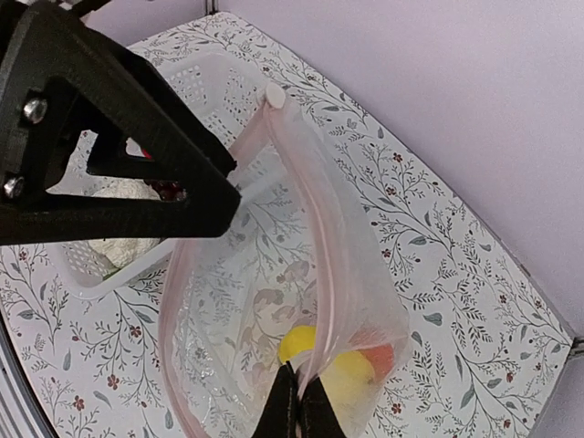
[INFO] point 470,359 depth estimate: 36.2 centimetres
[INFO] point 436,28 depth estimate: 36.0 centimetres
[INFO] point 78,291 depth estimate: 25.0 centimetres
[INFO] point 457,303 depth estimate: 40.0 centimetres
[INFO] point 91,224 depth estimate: 7.3 centimetres
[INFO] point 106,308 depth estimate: 34.1 centimetres
